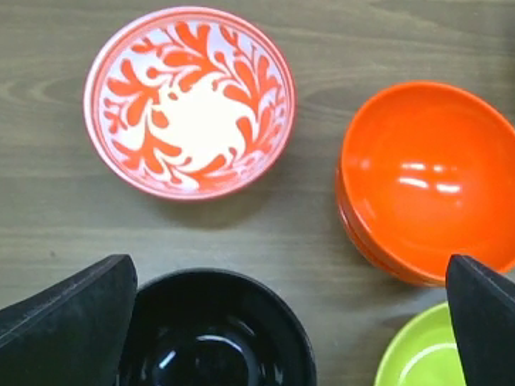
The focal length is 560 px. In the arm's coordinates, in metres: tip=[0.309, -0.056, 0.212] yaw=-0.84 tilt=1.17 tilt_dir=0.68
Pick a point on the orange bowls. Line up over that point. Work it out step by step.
Orange bowls: at (437, 183)
Spot straight below the gripper: (268, 317)
Error right in the picture ≈ 0.094 m
Error up in the picture ≈ 0.075 m
Picture right, in the arm's axes = (cos(yaw), sin(yaw)) = (cos(-0.84), sin(-0.84)) = (0.667, -0.745)
Picture up, in the arm's axes = (-sin(yaw), cos(yaw)) = (0.745, 0.667)
Move = error right * picture right + error up * picture up = 0.094 * (0.667, -0.745) + 0.075 * (0.745, 0.667) = (0.119, -0.020) m
New position = tip + move = (0.309, -0.056) + (0.119, -0.020) = (0.428, -0.076) m
Distance to move = sqrt(0.119^2 + (-0.020)^2) = 0.121 m
Already lined up (within 0.02 m)? 0.121 >= 0.02, so no
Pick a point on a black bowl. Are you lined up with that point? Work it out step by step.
Black bowl: at (206, 385)
Spot straight below the gripper: (268, 317)
Error right in the picture ≈ -0.032 m
Error up in the picture ≈ -0.034 m
Picture right, in the arm's axes = (cos(yaw), sin(yaw)) = (cos(-0.84), sin(-0.84)) = (0.667, -0.745)
Picture up, in the arm's axes = (-sin(yaw), cos(yaw)) = (0.745, 0.667)
Move = error right * picture right + error up * picture up = -0.032 * (0.667, -0.745) + (-0.034) * (0.745, 0.667) = (-0.047, 0.001) m
New position = tip + move = (0.309, -0.056) + (-0.047, 0.001) = (0.262, -0.055) m
Distance to move = sqrt((-0.047)^2 + 0.001^2) = 0.047 m
Lined up (within 0.02 m)? 0.047 >= 0.02, so no
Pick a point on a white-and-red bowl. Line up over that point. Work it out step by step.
White-and-red bowl: at (190, 104)
Spot straight below the gripper: (268, 317)
Error right in the picture ≈ -0.050 m
Error up in the picture ≈ 0.133 m
Picture right, in the arm's axes = (cos(yaw), sin(yaw)) = (cos(-0.84), sin(-0.84)) = (0.667, -0.745)
Picture up, in the arm's axes = (-sin(yaw), cos(yaw)) = (0.745, 0.667)
Move = error right * picture right + error up * picture up = -0.050 * (0.667, -0.745) + 0.133 * (0.745, 0.667) = (0.066, 0.126) m
New position = tip + move = (0.309, -0.056) + (0.066, 0.126) = (0.375, 0.070) m
Distance to move = sqrt(0.066^2 + 0.126^2) = 0.142 m
Already lined up (within 0.02 m)? 0.142 >= 0.02, so no
